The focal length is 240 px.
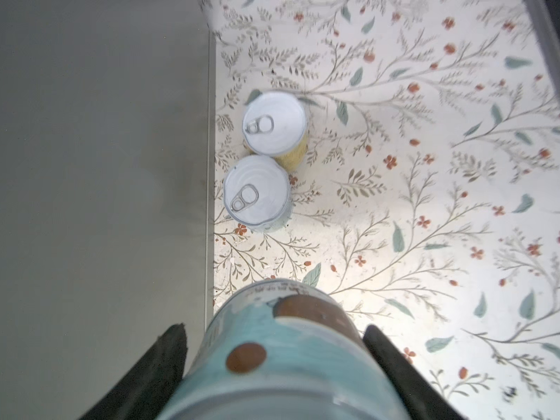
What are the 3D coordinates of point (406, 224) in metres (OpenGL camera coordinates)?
(0.153, -0.016, -0.289)

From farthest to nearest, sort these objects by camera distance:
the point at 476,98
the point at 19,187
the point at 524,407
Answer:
the point at 476,98
the point at 524,407
the point at 19,187

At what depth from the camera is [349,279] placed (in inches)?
11.19

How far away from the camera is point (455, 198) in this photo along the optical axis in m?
0.288

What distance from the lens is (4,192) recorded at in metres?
0.093

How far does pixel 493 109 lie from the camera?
0.303 metres

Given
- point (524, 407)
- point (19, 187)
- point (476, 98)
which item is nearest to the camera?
point (19, 187)

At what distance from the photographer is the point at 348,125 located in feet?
1.054

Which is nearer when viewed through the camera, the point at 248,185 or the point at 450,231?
the point at 248,185

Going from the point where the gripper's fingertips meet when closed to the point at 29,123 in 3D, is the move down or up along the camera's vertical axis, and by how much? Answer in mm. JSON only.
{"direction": "up", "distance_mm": 86}

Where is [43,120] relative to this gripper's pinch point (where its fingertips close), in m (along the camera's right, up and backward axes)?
(-0.111, 0.089, -0.015)

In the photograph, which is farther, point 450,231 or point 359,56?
point 359,56

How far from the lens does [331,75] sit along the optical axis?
338 millimetres

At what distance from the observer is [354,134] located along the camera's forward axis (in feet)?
1.042

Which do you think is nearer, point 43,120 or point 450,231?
point 43,120

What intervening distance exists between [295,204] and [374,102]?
0.172m

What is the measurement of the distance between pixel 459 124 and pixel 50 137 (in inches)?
15.74

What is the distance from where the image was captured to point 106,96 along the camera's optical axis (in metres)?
0.149

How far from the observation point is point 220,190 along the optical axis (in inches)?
12.76

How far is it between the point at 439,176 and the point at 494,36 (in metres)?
0.205

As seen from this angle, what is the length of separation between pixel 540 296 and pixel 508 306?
34mm

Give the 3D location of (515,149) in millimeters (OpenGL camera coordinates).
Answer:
(286, 69, -291)

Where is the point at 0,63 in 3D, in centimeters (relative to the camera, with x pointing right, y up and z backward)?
(-11.5, 5.7, -9.2)

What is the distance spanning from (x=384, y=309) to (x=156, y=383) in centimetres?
26.3

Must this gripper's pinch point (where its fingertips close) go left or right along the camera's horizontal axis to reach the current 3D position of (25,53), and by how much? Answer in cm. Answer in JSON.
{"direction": "left", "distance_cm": 11.2}

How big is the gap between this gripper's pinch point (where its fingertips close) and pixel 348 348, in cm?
4.2

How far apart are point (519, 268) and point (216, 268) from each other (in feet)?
1.143
